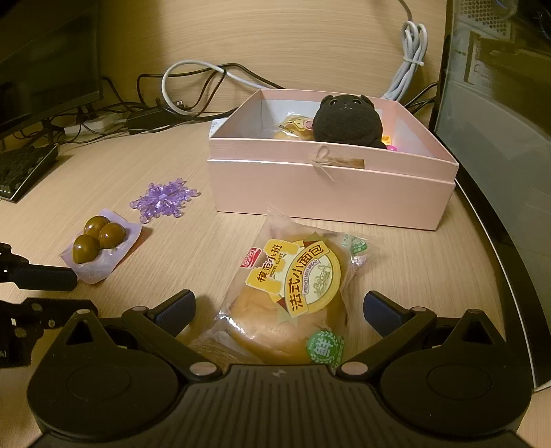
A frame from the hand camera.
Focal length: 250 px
**Tell me how far it is between the surface at (138, 33) and the surface at (191, 324). (in centimeters)**
54.8 centimetres or so.

**Using depth, how far is the surface at (314, 316) from the surface at (73, 317), in centimeters?**
Best guess: 9.9 centimetres.

**What depth does the camera see the surface at (191, 324) at, in centimeters?**
Approximately 14.1 centimetres.

**What's the extra depth of the surface at (287, 262) beyond the surface at (73, 317), in centimeters?**
My estimate is 6.0 centimetres.

**distance camera the surface at (173, 26)
(in centimeters)**
It's roughly 33.7 centimetres from the lens.

**What's the camera's distance to the surface at (358, 44), in centimeters?**
31.0 centimetres, roughly.

**Taking depth into account, what's the distance between the surface at (173, 26) and the surface at (358, 44), in centimeters?**
roughly 33.4 centimetres

**Camera-to-surface at (314, 316) range, in centimeters?**
Looks like 10.9 centimetres.

